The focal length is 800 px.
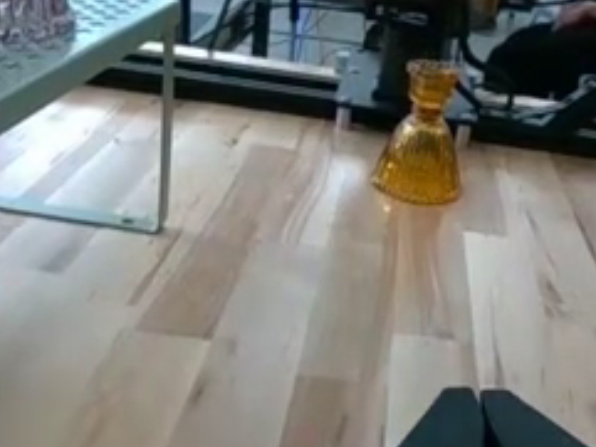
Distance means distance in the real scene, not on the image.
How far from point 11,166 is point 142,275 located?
180mm

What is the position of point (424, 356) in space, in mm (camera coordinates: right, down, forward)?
(67, 71, 417)

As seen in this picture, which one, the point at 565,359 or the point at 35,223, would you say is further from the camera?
the point at 35,223

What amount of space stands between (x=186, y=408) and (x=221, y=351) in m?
0.048

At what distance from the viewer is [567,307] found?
47.9 centimetres

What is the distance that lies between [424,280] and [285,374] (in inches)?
5.43

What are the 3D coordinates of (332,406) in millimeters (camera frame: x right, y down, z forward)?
(17, 86, 372)

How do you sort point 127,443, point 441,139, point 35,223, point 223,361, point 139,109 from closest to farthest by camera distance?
point 127,443 → point 223,361 → point 35,223 → point 441,139 → point 139,109

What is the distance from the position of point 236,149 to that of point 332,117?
13.7 cm

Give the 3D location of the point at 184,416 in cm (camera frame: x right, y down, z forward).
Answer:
(-5.0, 8.6, 36.0)

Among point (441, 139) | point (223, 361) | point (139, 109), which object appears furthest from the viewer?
point (139, 109)

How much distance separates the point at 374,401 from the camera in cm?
37.8

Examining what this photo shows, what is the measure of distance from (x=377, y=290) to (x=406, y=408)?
11.6cm

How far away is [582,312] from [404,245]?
12.7 centimetres

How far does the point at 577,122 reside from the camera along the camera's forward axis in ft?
2.506

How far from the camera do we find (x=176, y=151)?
2.150 feet

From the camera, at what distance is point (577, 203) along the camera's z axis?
2.110 ft

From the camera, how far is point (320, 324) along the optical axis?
438 millimetres

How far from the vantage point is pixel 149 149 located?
653mm

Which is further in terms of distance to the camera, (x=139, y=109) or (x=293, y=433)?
(x=139, y=109)

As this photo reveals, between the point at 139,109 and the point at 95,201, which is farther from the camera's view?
the point at 139,109

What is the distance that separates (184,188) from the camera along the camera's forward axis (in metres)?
0.589

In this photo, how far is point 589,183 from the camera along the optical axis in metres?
0.691
